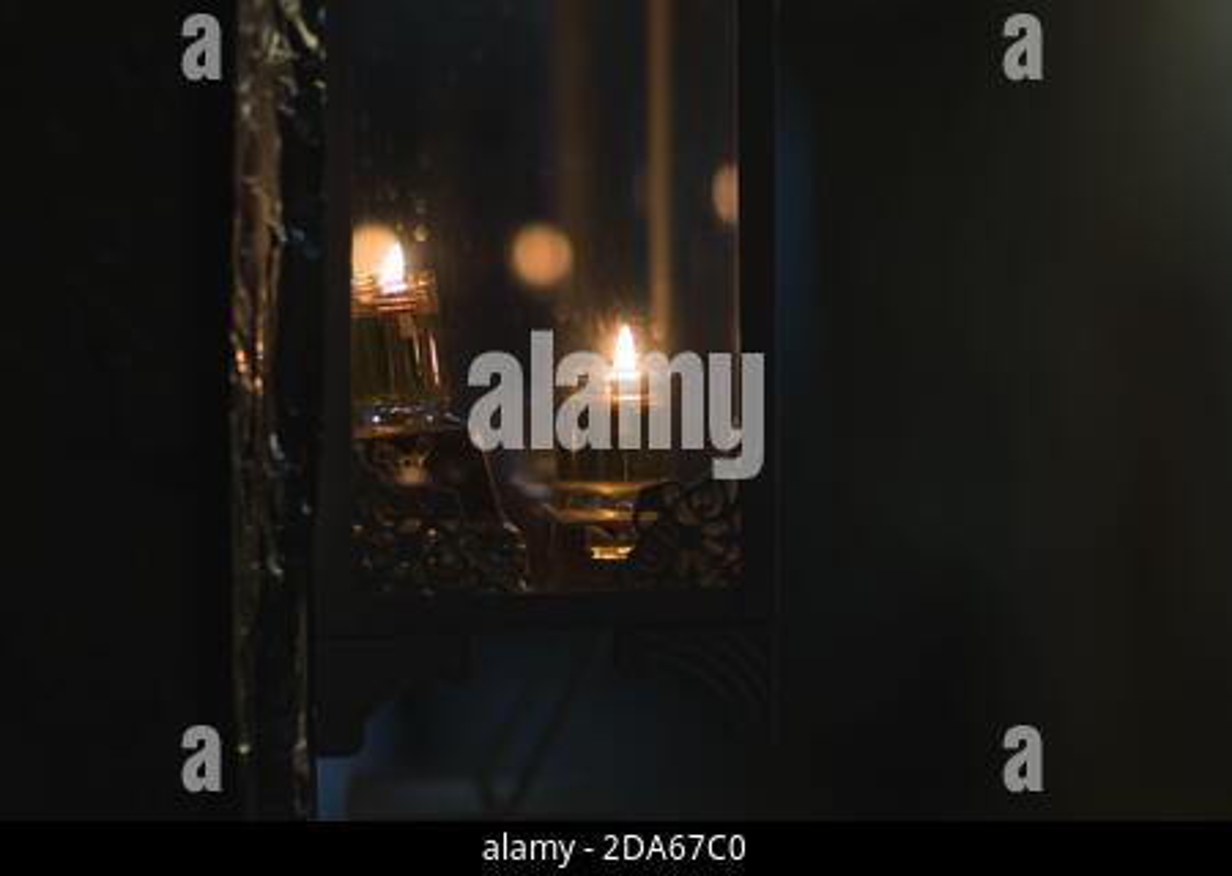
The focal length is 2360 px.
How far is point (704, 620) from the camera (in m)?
0.750
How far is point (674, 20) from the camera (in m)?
0.750
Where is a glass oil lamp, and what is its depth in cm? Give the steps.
Pixel: (609, 466)
Opposite edges: (576, 573), (631, 327)
Apparent size = sqrt((631 - 576)**2 + (573 - 327)**2) = 252 px
True size ~ 8.0 cm
Depth = focal length * true size / apparent size = 2360 * 8.0 / 252 = 74.9 cm
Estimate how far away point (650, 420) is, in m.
0.746
